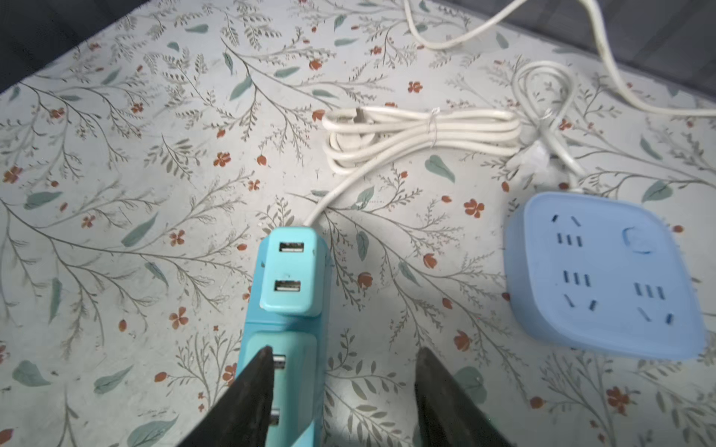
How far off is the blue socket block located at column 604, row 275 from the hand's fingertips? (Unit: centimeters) Around 18.1 cm
